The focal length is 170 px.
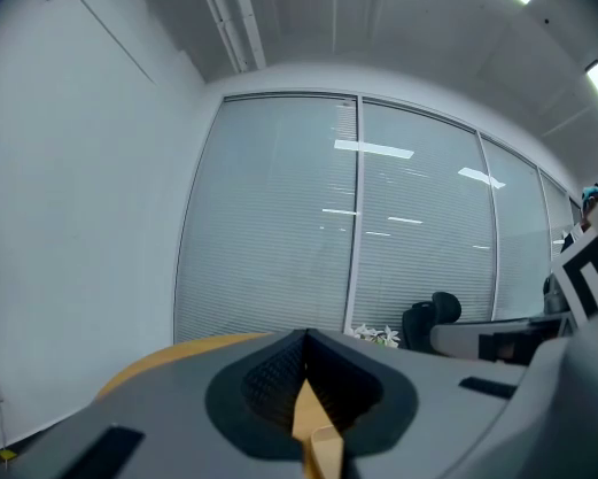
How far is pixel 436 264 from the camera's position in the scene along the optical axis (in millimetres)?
839

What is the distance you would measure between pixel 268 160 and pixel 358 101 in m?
0.78

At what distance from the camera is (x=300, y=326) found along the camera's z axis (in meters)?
0.84

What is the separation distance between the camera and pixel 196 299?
89.2cm

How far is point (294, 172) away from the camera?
3.153 ft

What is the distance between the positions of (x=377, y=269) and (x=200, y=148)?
132.5 centimetres

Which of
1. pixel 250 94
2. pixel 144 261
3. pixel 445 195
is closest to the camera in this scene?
pixel 144 261

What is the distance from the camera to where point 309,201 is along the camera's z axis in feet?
3.07

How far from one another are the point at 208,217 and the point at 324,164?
74.2cm

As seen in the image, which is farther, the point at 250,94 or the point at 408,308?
the point at 250,94

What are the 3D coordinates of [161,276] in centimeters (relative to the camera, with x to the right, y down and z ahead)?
(-79.2, 20.2, 83.1)

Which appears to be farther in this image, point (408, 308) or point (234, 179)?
point (234, 179)

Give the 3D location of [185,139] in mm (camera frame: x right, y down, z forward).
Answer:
(-754, -672, 955)

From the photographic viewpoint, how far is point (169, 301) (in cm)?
86.3

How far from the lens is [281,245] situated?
91.0 cm

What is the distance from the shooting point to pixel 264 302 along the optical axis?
2.862 ft

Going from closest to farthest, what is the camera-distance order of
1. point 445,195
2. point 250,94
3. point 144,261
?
point 144,261 → point 445,195 → point 250,94

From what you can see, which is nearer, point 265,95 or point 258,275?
point 258,275

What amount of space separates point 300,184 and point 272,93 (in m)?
0.78

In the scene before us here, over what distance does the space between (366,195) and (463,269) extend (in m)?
0.78

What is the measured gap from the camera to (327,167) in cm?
95.7

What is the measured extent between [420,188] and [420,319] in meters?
0.75

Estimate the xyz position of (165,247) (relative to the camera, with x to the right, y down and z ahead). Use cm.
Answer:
(-77.5, 3.9, 86.8)
